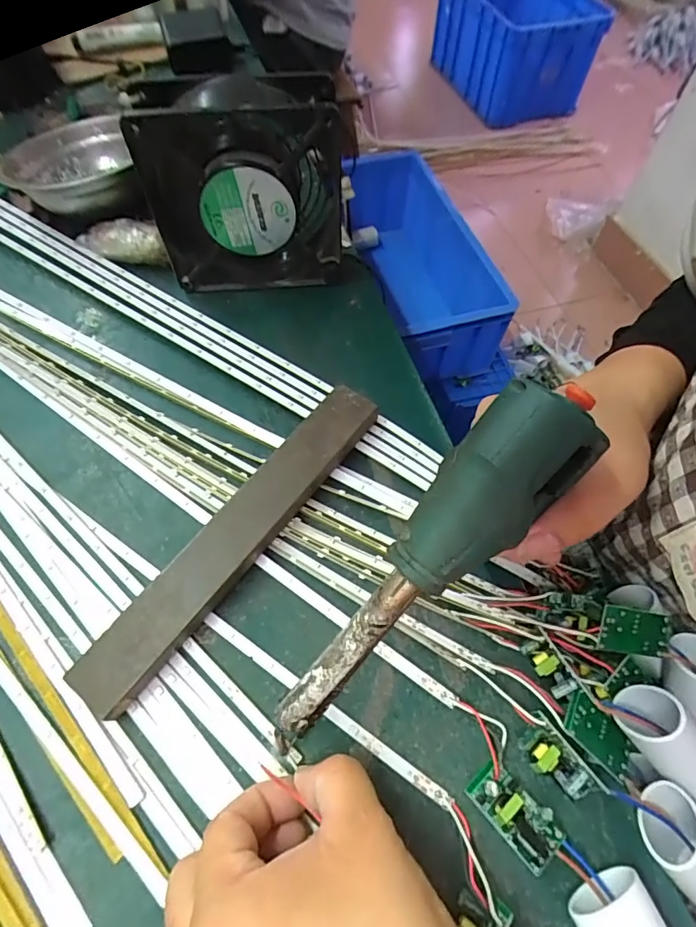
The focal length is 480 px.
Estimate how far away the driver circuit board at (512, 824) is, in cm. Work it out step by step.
Endpoints: (481, 771), (554, 857)
True size ≈ 4.8 cm
Size in pixels = √((554 - 481)² + (857 - 771)²) = 113 px
Depth = focal length × true size / size in pixels = 480 × 4.8 / 113 = 20.4 cm
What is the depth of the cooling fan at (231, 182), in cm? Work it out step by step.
Endpoints: (122, 136), (341, 136)
True size ≈ 14.4 cm
Size in pixels = 341 - 122 = 219 px
Depth = focal length × true size / size in pixels = 480 × 14.4 / 219 = 31.6 cm
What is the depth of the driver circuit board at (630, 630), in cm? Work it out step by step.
Endpoints: (600, 625), (669, 637)
True size ≈ 3.2 cm
Size in pixels = √((669 - 600)² + (637 - 625)²) = 70 px
Depth = focal length × true size / size in pixels = 480 × 3.2 / 70 = 21.9 cm
